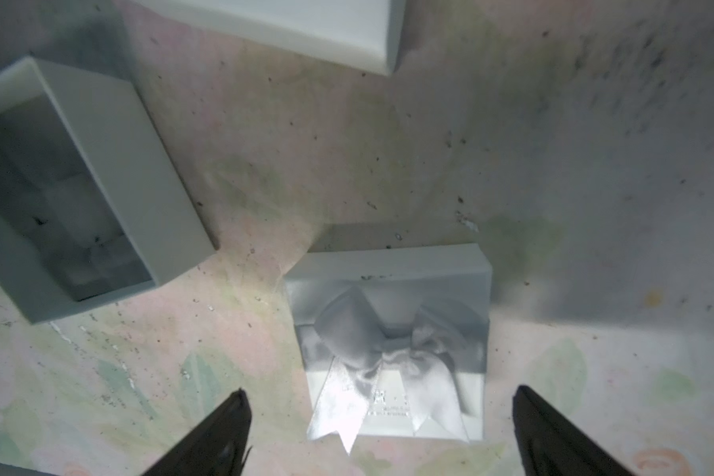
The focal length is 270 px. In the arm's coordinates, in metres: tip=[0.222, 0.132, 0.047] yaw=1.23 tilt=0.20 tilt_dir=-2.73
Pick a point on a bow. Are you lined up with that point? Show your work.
Bow: pixel (348, 326)
Where the gripper would land: (378, 384)
Error right in the picture ~ -0.011 m
Error up in the picture ~ 0.020 m
Picture right, in the arm's axes = (cos(yaw), sin(yaw)) = (cos(1.23), sin(1.23)) = (0.334, 0.942)
Picture up, in the arm's axes = (-sin(yaw), cos(yaw)) = (-0.942, 0.334)
Move = error right * picture right + error up * picture up = -0.011 * (0.334, 0.942) + 0.020 * (-0.942, 0.334) = (-0.023, -0.004) m
Goal = tip + move = (0.222, 0.132) + (-0.023, -0.004) = (0.199, 0.128) m
Length of the move = sqrt((-0.023)**2 + (-0.004)**2) = 0.023 m
Lined up (within 0.02 m)? 0.023 >= 0.02, so no
